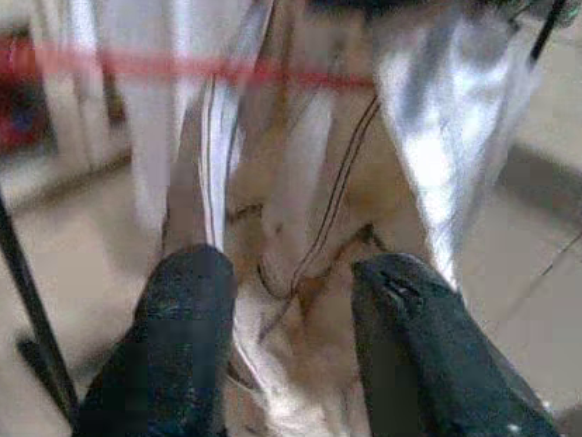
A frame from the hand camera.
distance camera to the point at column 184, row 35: 669mm
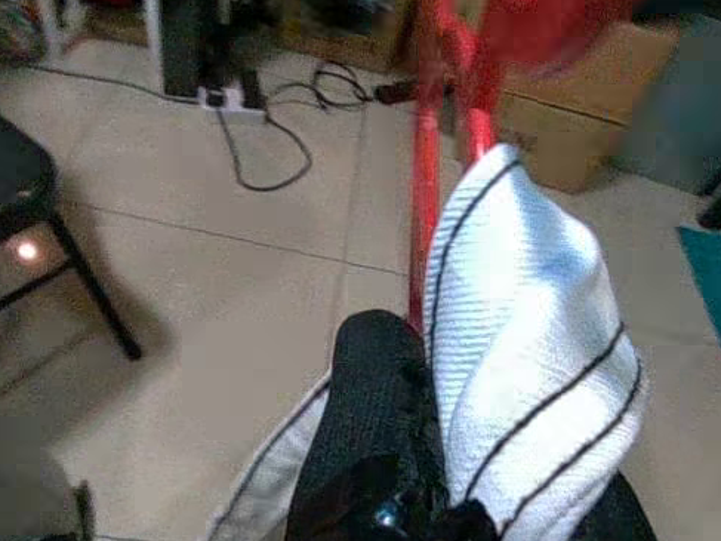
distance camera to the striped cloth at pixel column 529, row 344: 56mm
